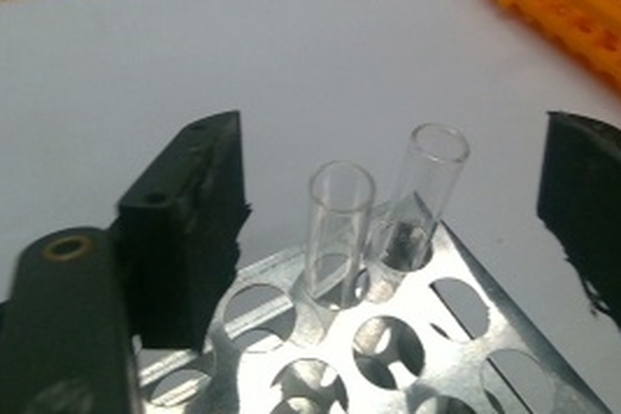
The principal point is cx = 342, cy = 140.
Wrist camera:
Q: Using the camera axes x right, y down, z forward, what are the x, y, z coordinates of the test tube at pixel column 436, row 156 in centimetres?
A: 2.4, 0.4, 12.9
